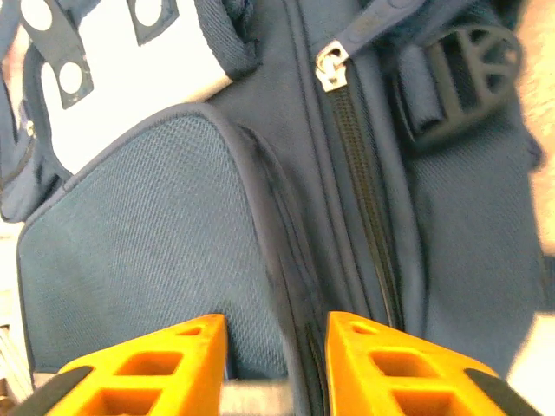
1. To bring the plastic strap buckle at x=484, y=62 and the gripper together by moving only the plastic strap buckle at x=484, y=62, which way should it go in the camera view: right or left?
left
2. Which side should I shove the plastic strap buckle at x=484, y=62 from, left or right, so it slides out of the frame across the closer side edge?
left
